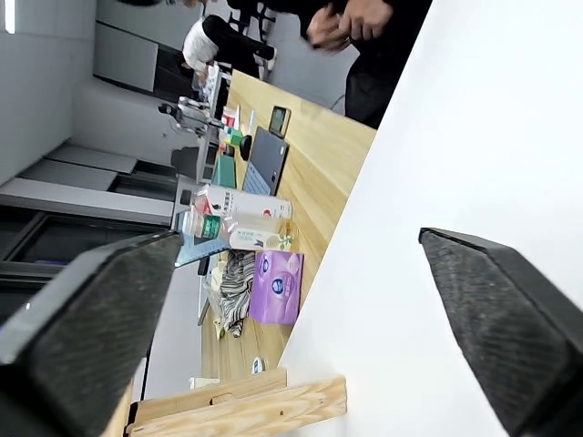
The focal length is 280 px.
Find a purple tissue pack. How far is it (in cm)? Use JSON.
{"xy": [274, 304], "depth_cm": 47.3}
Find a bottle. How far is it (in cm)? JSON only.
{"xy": [256, 236], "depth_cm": 52.9}
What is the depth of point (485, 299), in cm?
6.6
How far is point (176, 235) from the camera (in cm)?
9.6
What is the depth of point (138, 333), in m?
0.074
